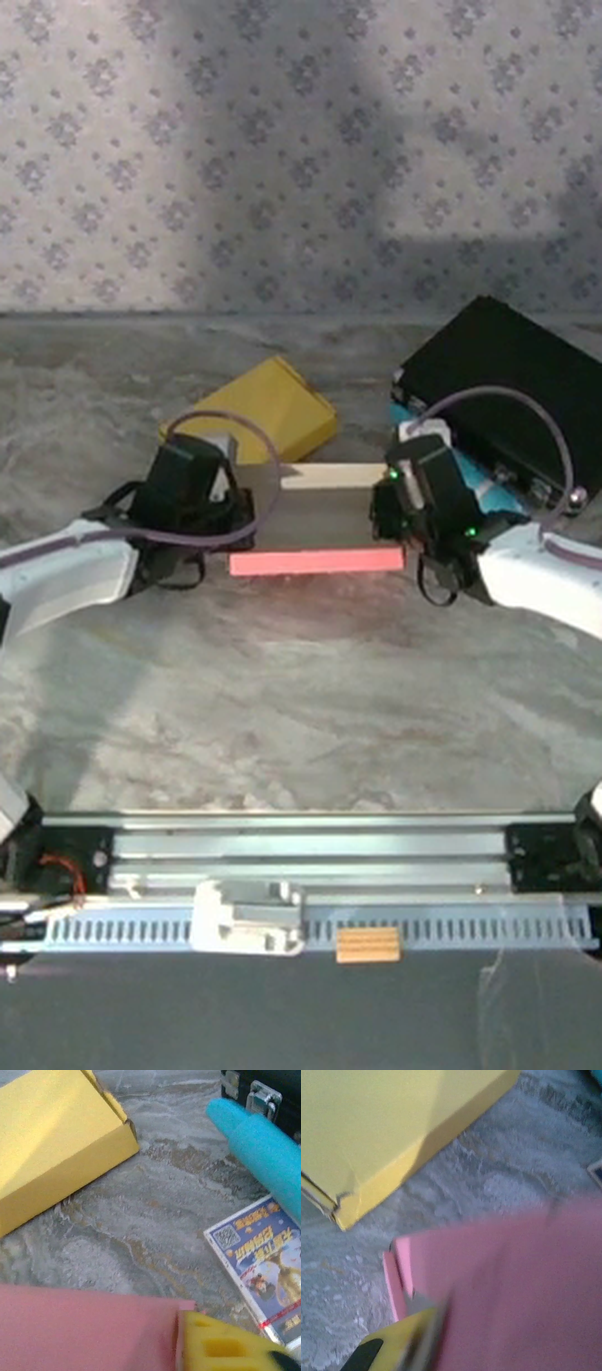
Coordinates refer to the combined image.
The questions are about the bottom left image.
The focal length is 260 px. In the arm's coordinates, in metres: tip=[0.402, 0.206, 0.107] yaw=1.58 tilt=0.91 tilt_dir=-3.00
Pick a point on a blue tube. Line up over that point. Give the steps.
Blue tube: pixel (294, 1174)
Where the gripper would land: (194, 1338)
Error right in the image ≈ 0.071 m
Error up in the image ≈ 0.088 m
Image right, in the arm's axes = (cos(yaw), sin(yaw)) = (cos(1.58), sin(1.58)) = (-0.009, 1.000)
Image up, in the arm's axes = (-sin(yaw), cos(yaw)) = (-1.000, -0.009)
Move = error right * image right + error up * image up = 0.071 * (-0.009, 1.000) + 0.088 * (-1.000, -0.009) = (-0.089, 0.070) m
Goal = tip + move = (0.402, 0.206) + (-0.089, 0.070) = (0.313, 0.276) m
Distance to move = sqrt((-0.089)^2 + 0.070^2) = 0.113 m
Lined up before moving (within 0.02 m)? 0.113 >= 0.02, so no
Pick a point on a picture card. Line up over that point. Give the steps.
Picture card: pixel (286, 1267)
Where the gripper would land: (194, 1338)
Error right in the image ≈ 0.061 m
Error up in the image ≈ 0.038 m
Image right, in the arm's axes = (cos(yaw), sin(yaw)) = (cos(1.58), sin(1.58)) = (-0.009, 1.000)
Image up, in the arm's axes = (-sin(yaw), cos(yaw)) = (-1.000, -0.009)
Move = error right * image right + error up * image up = 0.061 * (-0.009, 1.000) + 0.038 * (-1.000, -0.009) = (-0.039, 0.061) m
Goal = tip + move = (0.402, 0.206) + (-0.039, 0.061) = (0.363, 0.267) m
Distance to move = sqrt((-0.039)^2 + 0.061^2) = 0.072 m
Lined up before moving (within 0.02 m)? 0.072 >= 0.02, so no
